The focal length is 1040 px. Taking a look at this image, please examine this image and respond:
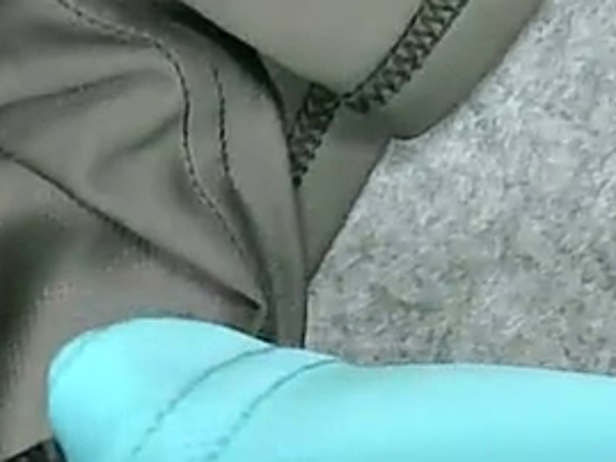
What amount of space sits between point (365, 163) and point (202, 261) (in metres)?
0.035

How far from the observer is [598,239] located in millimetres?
208

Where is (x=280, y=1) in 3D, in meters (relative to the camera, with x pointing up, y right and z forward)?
(0.038, -0.005, 0.176)

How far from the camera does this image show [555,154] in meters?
0.202

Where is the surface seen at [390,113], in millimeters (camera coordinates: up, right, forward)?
(19, 13, 178)

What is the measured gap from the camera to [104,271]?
176 millimetres

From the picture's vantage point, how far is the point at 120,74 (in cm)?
16.5

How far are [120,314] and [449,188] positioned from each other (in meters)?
0.065

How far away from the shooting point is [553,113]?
20.1cm

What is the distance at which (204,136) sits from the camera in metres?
0.177

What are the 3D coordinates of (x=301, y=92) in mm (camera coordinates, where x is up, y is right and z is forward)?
(24, -1, 186)

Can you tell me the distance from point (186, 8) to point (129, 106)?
0.019 meters

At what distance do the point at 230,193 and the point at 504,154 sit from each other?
5.2 centimetres

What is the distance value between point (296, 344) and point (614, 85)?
74 millimetres

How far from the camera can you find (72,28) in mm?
164

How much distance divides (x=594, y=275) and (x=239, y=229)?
71mm

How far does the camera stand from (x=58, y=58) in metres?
0.160

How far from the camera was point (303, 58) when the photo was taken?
17.5 centimetres
